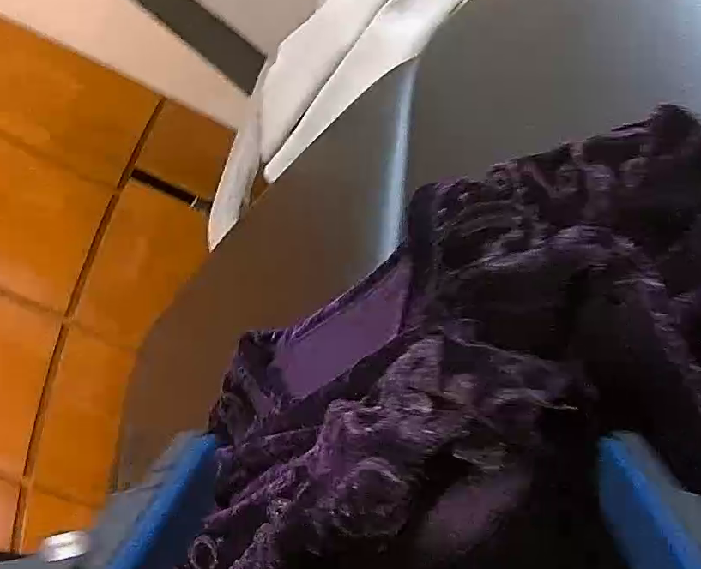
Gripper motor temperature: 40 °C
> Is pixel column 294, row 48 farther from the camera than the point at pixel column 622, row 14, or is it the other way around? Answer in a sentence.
Pixel column 294, row 48 is further away.
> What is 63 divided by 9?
63 divided by 9 is 7.
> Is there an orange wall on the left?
Yes, there is.
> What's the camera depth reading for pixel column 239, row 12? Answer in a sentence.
The camera is 963 millimetres from pixel column 239, row 12.
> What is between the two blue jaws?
A dark purple ruffled fabric item
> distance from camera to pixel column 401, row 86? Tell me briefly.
Maybe 407 millimetres.
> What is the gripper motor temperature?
The gripper motor temperature is 40 °C.
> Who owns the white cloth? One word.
Unknown
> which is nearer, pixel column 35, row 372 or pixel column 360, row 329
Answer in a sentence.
That would be pixel column 360, row 329.
